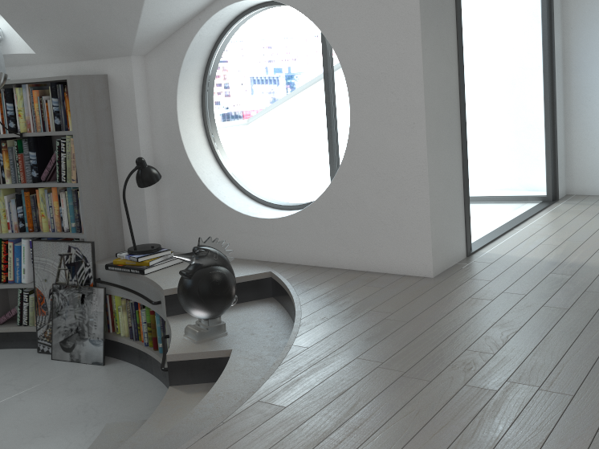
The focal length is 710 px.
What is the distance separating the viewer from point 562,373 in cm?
278

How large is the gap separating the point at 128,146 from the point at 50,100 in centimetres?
65

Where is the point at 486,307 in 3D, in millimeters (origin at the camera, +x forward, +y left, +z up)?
(3634, -954, -422)

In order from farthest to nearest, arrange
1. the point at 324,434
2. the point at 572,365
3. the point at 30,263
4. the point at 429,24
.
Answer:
the point at 30,263 > the point at 429,24 > the point at 572,365 > the point at 324,434

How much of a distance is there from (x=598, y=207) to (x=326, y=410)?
414 centimetres

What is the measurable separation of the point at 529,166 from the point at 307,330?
25.4 meters

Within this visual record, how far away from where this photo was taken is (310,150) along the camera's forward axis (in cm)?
2468

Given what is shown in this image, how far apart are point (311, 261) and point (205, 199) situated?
0.98m

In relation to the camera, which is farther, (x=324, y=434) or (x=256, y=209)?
(x=256, y=209)

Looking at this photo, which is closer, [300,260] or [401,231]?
[401,231]

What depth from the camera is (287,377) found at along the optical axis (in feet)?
9.79

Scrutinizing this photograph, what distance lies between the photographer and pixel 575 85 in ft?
20.9

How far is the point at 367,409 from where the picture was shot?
264 cm

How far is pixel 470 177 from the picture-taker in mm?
27667

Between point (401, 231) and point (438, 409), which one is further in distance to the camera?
point (401, 231)

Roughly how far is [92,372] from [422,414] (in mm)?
3177

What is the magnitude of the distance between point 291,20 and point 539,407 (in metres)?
33.5

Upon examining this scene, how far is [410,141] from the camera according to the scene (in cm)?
414

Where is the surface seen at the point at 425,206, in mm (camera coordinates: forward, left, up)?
(4167, -741, 104)

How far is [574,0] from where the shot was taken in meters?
6.22

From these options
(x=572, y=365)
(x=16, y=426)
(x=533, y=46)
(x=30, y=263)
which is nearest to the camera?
(x=572, y=365)

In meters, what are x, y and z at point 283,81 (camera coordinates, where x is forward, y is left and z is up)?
(34.69, 0.77, 7.03)

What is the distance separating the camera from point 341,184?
4473mm
